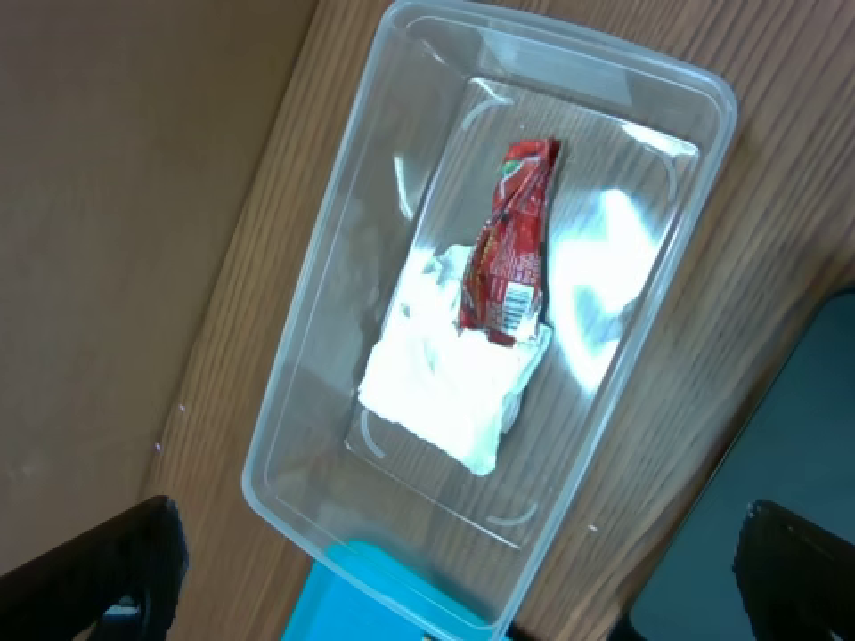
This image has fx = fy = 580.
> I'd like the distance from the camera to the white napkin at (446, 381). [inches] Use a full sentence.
The white napkin at (446, 381) appears at a camera distance of 15.3 in.
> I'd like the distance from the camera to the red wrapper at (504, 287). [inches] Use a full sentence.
The red wrapper at (504, 287) appears at a camera distance of 13.9 in.
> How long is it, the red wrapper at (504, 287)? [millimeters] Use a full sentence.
The estimate for the length of the red wrapper at (504, 287) is 129 mm.
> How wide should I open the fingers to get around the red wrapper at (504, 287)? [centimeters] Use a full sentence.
The real width of the red wrapper at (504, 287) is roughly 4.0 cm.
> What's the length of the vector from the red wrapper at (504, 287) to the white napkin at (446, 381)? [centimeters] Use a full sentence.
Measured point to point, the red wrapper at (504, 287) and the white napkin at (446, 381) are 8.0 cm apart.
